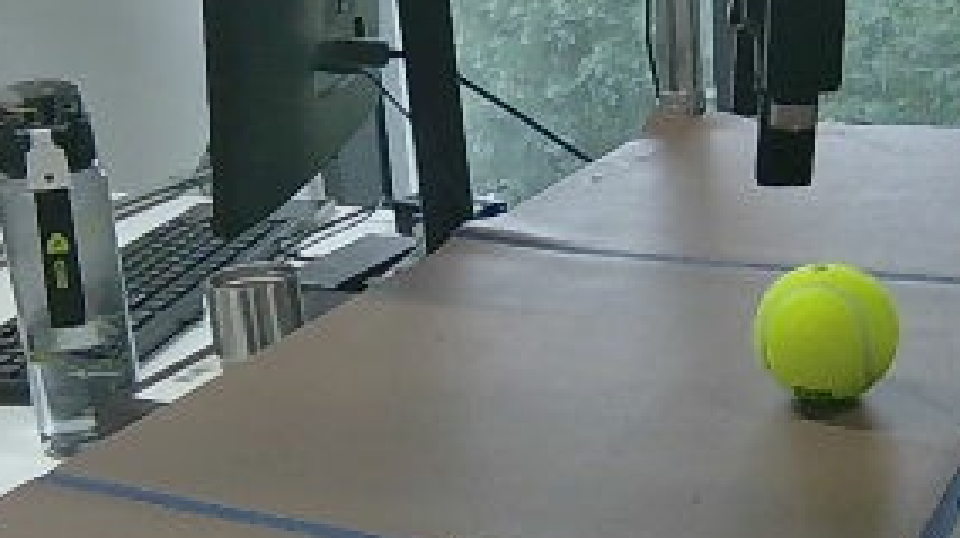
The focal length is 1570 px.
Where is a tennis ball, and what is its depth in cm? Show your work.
Location: (826, 323)
Opposite edges: (755, 333), (897, 333)
Apparent size = 897 - 755 = 142 px
True size ≈ 6.6 cm
Depth = focal length × true size / apparent size = 1570 × 6.6 / 142 = 73.0 cm
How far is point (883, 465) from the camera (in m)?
0.689
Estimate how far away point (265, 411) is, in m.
0.804
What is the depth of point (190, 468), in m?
0.739
